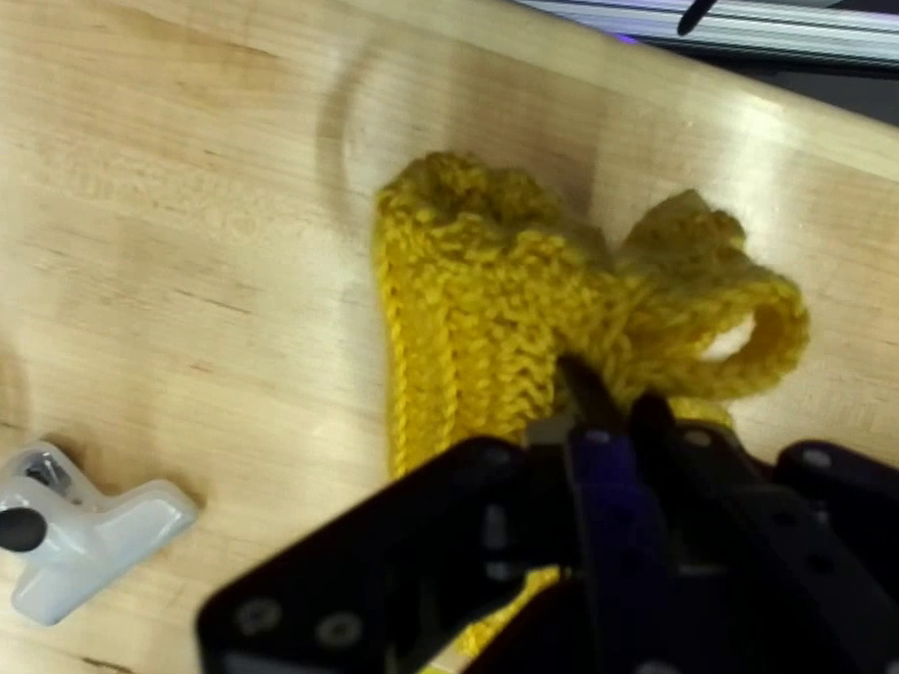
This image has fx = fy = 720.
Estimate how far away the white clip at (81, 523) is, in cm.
30.9
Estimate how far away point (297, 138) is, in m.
0.291
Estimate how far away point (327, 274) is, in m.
0.303
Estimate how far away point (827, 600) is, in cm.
8.1
